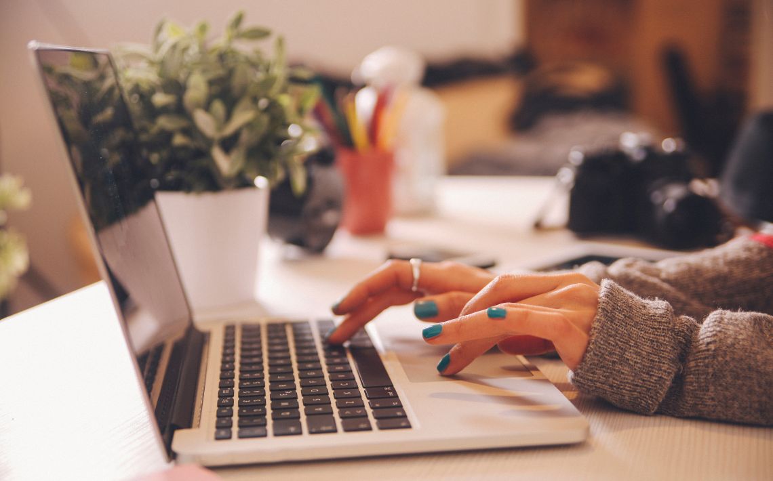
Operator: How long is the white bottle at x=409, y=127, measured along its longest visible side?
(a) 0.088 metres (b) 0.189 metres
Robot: b
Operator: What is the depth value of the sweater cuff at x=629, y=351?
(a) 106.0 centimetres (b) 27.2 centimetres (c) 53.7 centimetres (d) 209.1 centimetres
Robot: c
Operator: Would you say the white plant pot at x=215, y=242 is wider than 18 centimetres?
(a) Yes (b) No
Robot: b
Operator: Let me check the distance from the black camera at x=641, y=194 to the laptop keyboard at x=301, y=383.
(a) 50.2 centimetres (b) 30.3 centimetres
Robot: a
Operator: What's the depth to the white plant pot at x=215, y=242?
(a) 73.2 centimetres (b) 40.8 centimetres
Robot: a
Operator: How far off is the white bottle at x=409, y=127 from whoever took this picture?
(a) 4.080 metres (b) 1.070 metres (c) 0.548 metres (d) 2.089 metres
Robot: b
